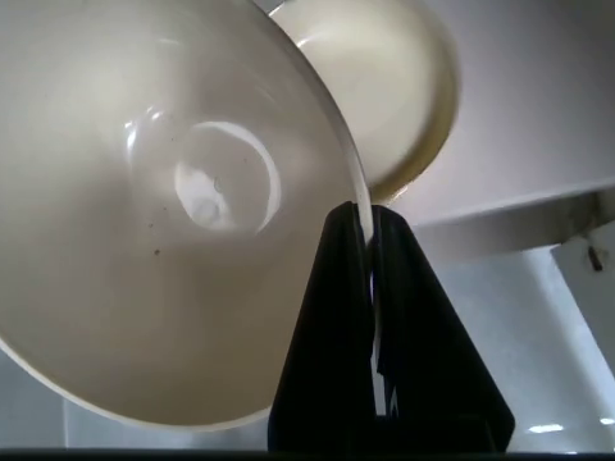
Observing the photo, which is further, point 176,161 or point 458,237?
point 458,237

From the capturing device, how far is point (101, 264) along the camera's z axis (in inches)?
7.30

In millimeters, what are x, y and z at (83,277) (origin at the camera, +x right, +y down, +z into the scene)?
(-93, 19, 180)

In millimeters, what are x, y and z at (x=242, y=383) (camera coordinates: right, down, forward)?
(-24, 58, 160)

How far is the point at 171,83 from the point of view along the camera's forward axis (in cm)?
17.2

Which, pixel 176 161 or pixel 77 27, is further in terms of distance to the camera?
pixel 176 161

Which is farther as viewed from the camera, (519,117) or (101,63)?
(519,117)

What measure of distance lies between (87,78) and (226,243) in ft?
0.277

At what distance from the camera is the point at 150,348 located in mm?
178

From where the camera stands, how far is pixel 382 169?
243 millimetres

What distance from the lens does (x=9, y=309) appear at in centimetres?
15.8

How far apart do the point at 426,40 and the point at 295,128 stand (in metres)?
0.107

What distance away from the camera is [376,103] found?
241mm

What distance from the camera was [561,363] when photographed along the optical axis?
1.822ft

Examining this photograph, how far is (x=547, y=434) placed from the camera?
1.799 feet

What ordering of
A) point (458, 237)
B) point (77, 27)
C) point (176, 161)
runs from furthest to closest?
point (458, 237) > point (176, 161) > point (77, 27)

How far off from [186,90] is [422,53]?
0.425 ft

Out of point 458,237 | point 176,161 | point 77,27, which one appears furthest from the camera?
point 458,237

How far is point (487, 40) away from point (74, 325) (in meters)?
0.264

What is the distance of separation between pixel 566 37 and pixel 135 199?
0.832ft

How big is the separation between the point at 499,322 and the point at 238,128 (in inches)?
21.13

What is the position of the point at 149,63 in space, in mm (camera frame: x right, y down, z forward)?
(-60, -64, 163)

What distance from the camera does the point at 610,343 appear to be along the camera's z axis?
416 millimetres
